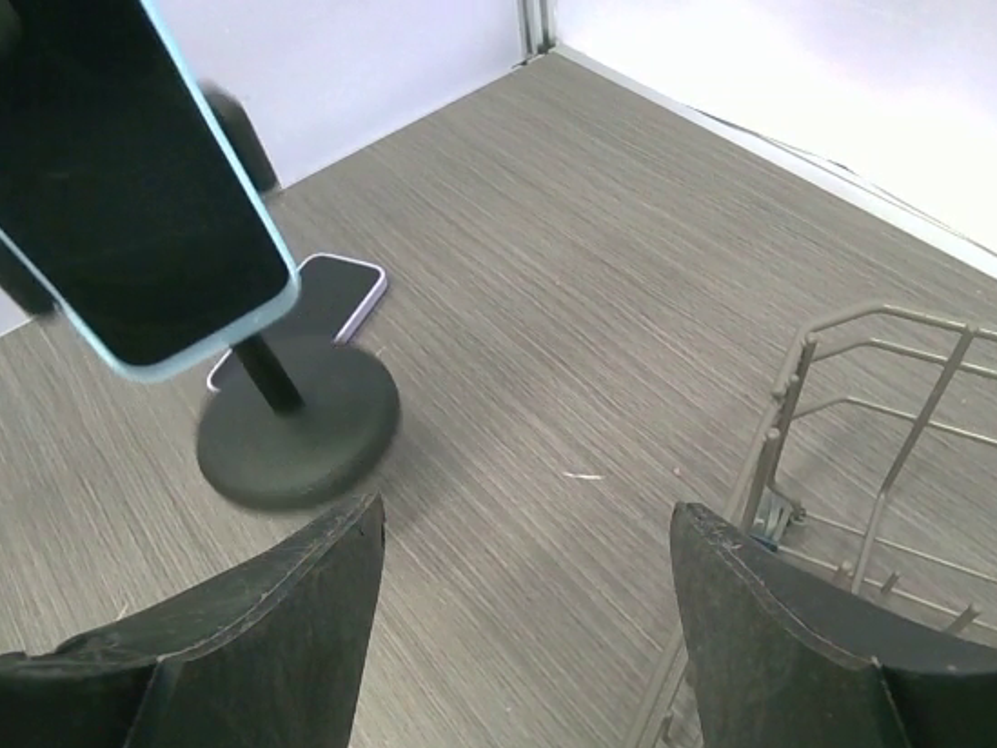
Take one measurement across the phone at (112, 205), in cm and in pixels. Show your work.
Real size ≈ 11.2 cm
Opposite edges: (16, 34), (200, 360)
Apparent size = √((200 − 16)² + (360 − 34)²) = 374 px
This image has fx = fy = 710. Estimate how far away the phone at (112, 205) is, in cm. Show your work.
Depth = focal length × real size / apparent size = 710 × 11.2 / 374 = 21.3 cm
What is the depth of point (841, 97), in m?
0.572
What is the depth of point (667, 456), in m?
0.446
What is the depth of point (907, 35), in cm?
50.4
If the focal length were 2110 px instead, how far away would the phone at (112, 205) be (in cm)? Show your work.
Depth = focal length × real size / apparent size = 2110 × 11.2 / 374 = 63.2 cm
